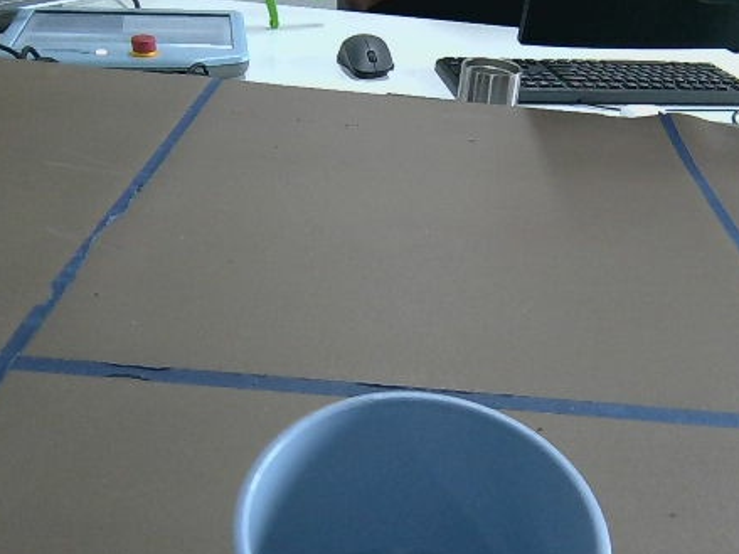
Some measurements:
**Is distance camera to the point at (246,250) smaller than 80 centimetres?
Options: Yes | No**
Yes

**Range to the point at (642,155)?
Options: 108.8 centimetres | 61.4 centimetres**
61.4 centimetres

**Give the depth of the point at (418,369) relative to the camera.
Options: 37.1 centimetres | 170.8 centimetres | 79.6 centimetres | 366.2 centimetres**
37.1 centimetres

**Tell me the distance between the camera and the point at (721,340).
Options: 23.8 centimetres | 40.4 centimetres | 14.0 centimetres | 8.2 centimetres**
40.4 centimetres

